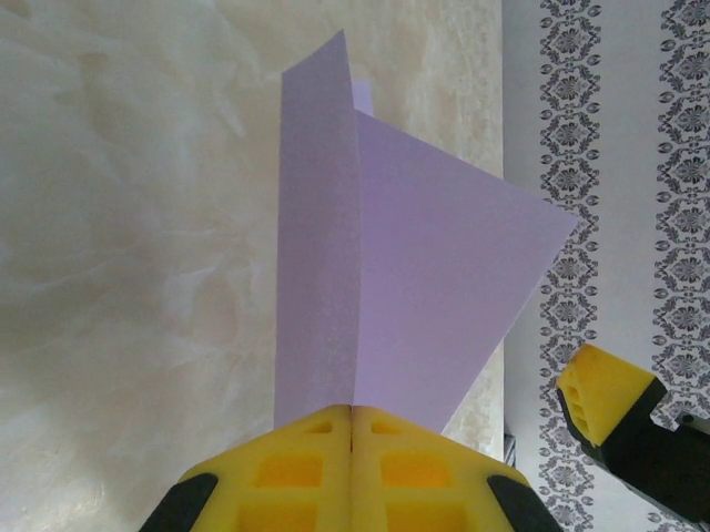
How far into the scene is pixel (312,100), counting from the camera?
9.5 cm
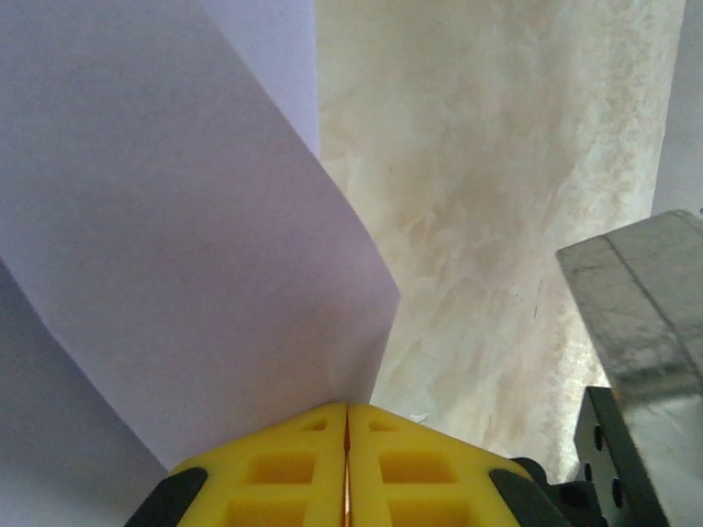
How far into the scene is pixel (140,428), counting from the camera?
6.8 cm
